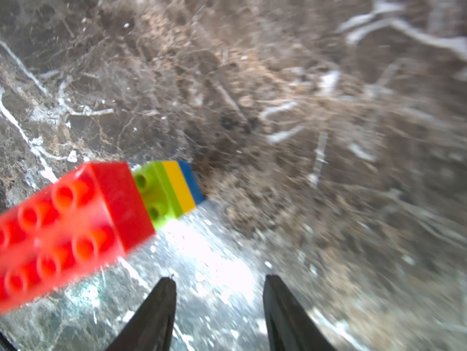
In this wrist-cam shot, is the lime-green brick at pixel (155, 188) on the left or the right side of the fingers? Use a full sentence. Compared with the jaws, the lime-green brick at pixel (155, 188) is off to the left.
Vertically, in the gripper's view, how far is the lime-green brick at pixel (155, 188) from the jaws' center line in m? Use a full sentence. In the wrist view, the vertical jog that puts the tool tip in line with the lime-green brick at pixel (155, 188) is 0.037 m up.
